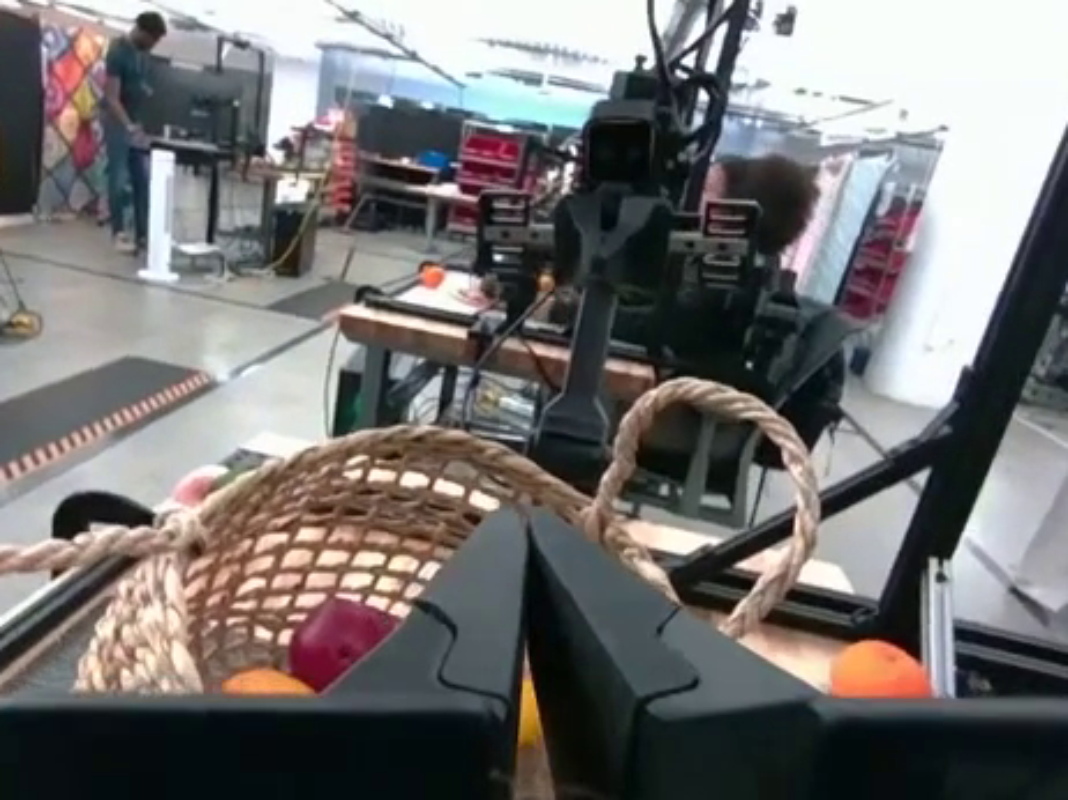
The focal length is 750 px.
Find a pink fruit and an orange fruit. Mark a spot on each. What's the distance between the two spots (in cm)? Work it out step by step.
Pink fruit: at (347, 627), depth ≈ 51.0 cm
Orange fruit: at (874, 673), depth ≈ 63.6 cm
Offset in the image plane ≈ 43.8 cm
Depth offset = 63.6 - 51.0 = 12.6 cm
Straight-line distance = √(offset in the image plane² + depth offset²) = √(43.8² + 12.6²) = 45.6 cm
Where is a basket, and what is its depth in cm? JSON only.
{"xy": [340, 523], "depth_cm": 51.1}
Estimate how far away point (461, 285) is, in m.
2.30
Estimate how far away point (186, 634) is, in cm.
29.2
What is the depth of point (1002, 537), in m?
3.25
